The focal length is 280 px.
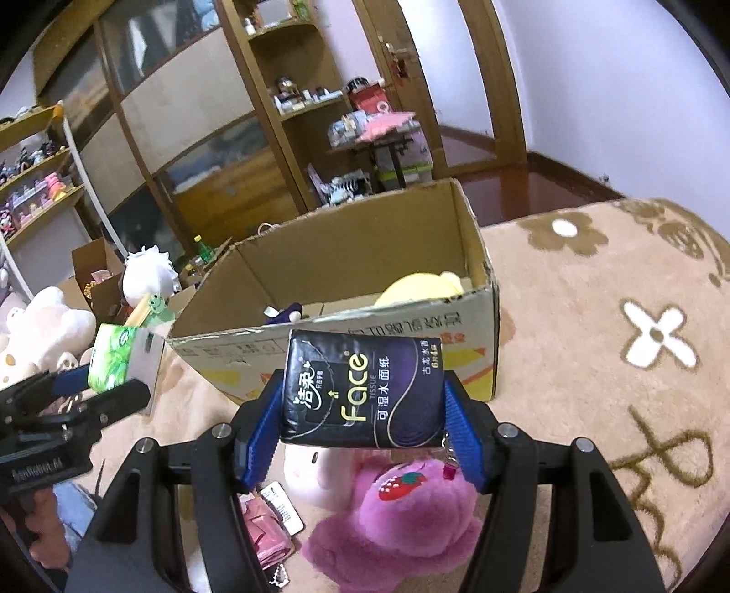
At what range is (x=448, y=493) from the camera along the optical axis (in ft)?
0.36

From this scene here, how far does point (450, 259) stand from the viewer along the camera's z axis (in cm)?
25.8

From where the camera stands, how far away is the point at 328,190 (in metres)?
1.22

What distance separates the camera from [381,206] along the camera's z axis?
0.769ft

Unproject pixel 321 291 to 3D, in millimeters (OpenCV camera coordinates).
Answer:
(-48, -12, 312)

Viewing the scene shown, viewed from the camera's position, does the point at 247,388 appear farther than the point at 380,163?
No

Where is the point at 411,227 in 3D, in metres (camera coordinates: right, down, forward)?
(0.042, -0.067, 0.243)

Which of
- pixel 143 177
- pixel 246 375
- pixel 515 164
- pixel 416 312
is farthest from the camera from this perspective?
pixel 515 164

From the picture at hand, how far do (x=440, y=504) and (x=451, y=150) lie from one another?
197.8 centimetres

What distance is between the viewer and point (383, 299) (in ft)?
0.73

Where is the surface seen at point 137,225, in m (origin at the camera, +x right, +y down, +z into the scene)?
(-1.356, -0.464, 1.230)

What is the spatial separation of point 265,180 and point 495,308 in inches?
51.64

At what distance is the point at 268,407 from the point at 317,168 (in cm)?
140.4

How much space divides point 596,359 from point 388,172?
54.00 inches

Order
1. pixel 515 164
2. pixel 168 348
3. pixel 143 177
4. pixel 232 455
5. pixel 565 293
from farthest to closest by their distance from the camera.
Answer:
1. pixel 515 164
2. pixel 143 177
3. pixel 168 348
4. pixel 565 293
5. pixel 232 455

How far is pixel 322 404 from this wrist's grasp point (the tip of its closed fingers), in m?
0.04

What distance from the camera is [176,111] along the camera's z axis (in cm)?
81.2

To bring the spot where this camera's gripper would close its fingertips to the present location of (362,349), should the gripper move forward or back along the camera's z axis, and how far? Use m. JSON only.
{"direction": "back", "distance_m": 0.022}

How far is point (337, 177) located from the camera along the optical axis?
133.3 centimetres

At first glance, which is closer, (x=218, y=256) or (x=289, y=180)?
(x=218, y=256)

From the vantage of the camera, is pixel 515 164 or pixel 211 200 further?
pixel 515 164

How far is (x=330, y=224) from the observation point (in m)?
0.25

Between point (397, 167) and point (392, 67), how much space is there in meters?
0.82

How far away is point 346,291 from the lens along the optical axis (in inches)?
12.07

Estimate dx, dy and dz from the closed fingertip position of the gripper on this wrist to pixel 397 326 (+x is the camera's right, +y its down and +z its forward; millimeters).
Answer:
(14, -25, 2)

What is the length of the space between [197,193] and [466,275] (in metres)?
1.40

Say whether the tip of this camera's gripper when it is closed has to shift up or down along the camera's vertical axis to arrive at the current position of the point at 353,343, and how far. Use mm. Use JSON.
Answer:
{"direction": "up", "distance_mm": 21}
